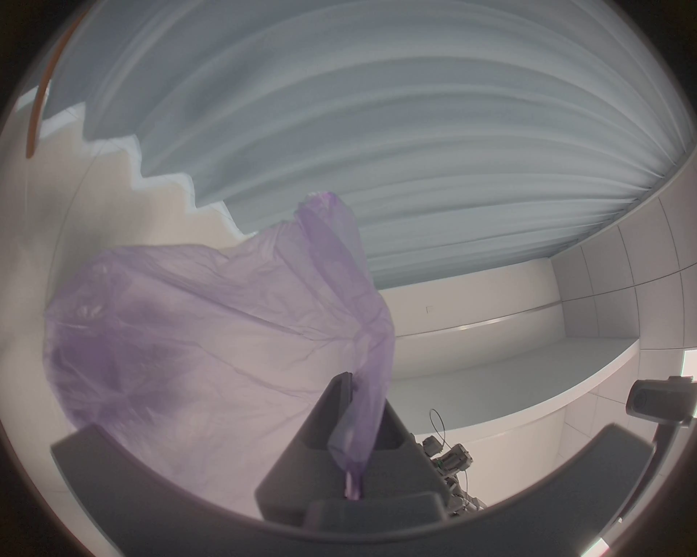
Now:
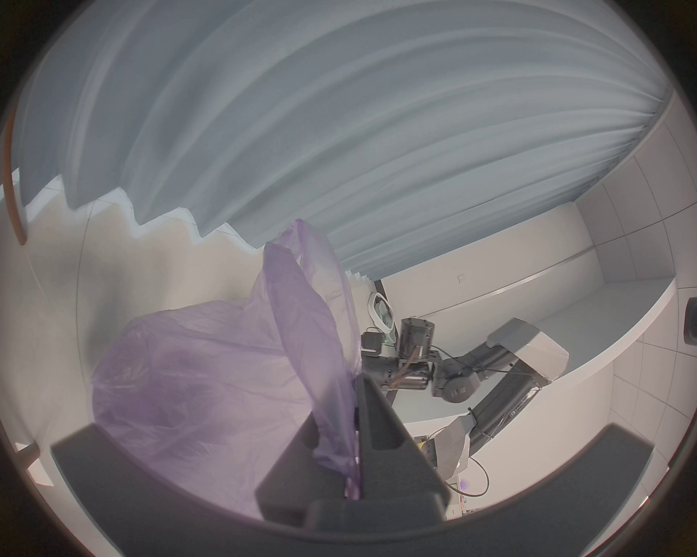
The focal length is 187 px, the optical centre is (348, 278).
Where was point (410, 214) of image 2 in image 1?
[394, 238]
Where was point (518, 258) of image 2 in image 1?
[486, 300]
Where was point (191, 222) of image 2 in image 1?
[189, 190]
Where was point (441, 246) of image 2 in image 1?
[416, 275]
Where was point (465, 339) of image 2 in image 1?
[423, 368]
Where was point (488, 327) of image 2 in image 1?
[446, 359]
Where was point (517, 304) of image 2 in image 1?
[477, 343]
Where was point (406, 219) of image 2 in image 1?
[390, 241]
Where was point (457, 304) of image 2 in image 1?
[421, 333]
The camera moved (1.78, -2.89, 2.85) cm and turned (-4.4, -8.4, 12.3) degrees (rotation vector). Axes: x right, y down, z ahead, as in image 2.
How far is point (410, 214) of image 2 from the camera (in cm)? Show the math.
Same point in image 1: (394, 238)
Lens distortion: small
Without the rotation = (394, 238) rotated by (4.4, 8.4, -12.3) degrees = (413, 208)
Disparity in y = 208 - 214 = -6 px, too small to triangulate
Estimated depth ~ 85.6 cm
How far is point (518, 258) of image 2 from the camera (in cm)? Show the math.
Same point in image 1: (486, 300)
Lens distortion: too large to triangulate
Estimated depth ~ 159.0 cm
